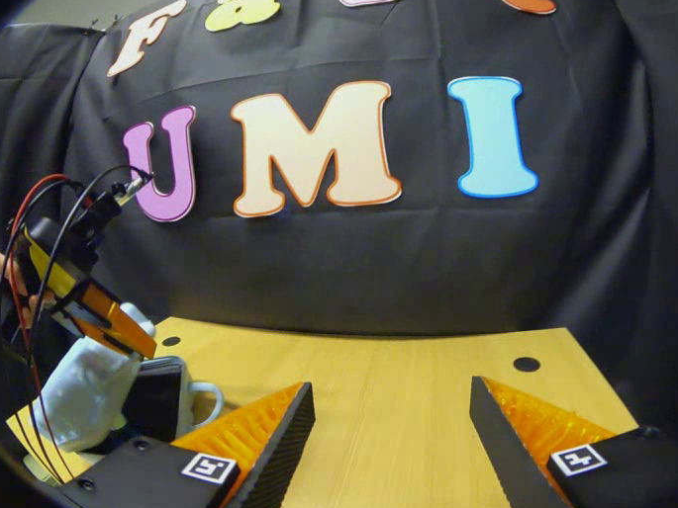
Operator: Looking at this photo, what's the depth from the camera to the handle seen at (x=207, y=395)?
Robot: approximately 51.7 centimeters
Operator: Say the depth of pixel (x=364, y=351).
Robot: approximately 65.8 centimeters
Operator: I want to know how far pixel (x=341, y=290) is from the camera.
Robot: approximately 69.6 centimeters
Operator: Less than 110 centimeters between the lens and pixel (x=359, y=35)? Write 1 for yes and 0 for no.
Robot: 1
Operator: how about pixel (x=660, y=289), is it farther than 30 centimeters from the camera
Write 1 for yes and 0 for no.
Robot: 1
